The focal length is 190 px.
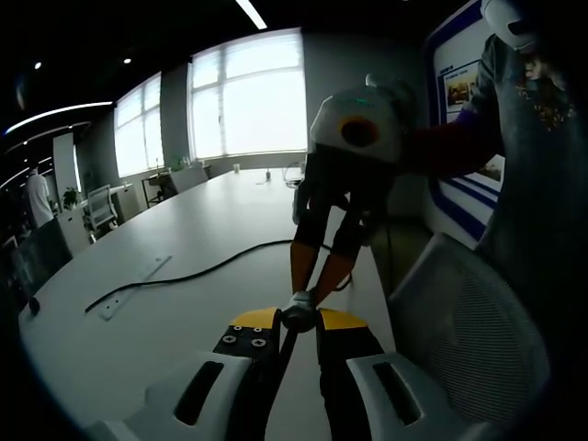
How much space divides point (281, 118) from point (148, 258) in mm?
2274

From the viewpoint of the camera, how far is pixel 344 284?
1.269 feet

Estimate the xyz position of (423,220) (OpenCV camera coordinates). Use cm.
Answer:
(168.1, -3.2, 222.4)

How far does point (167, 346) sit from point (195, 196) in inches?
42.77

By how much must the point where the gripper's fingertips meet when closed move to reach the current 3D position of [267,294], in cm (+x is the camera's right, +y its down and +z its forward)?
(-6.4, 8.8, 25.8)

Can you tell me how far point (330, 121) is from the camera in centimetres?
12.8

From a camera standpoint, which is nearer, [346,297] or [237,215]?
[346,297]

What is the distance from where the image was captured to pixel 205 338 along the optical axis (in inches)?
10.35

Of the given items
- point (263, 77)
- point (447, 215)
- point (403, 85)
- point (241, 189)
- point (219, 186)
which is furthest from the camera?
point (263, 77)

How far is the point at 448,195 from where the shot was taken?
1.54 metres

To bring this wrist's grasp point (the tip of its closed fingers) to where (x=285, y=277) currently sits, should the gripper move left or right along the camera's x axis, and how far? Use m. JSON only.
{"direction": "left", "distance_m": 0.031}

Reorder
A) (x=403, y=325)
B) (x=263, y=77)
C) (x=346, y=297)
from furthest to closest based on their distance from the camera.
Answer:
(x=263, y=77), (x=346, y=297), (x=403, y=325)

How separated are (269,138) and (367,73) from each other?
1.53 meters

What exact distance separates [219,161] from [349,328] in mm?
2882

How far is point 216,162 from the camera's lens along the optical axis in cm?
256.9

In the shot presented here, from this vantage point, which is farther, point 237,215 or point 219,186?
point 219,186

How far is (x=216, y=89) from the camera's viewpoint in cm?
217.8

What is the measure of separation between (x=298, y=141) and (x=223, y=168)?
113.3cm

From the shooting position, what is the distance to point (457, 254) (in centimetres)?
21.2

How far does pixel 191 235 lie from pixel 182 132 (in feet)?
9.29

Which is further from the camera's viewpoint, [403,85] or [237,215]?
[237,215]

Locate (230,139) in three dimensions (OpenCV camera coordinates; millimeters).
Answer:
(-950, -1174, 2456)

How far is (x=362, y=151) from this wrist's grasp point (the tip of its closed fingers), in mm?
124

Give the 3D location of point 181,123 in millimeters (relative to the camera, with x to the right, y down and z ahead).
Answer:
(-1881, -1602, 2451)

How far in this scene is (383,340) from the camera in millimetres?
252

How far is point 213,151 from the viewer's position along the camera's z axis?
257.7 centimetres

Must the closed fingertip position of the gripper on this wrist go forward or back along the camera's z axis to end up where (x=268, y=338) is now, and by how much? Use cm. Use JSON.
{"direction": "back", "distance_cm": 3.9}
